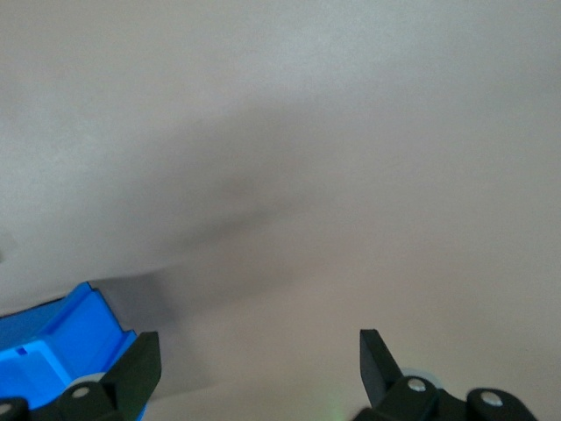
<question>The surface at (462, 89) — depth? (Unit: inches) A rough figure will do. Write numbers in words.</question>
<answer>eighteen inches</answer>
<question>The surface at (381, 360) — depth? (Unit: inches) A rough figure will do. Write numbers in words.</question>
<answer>five inches</answer>
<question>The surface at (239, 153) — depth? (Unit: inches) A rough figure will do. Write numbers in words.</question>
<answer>twenty inches</answer>
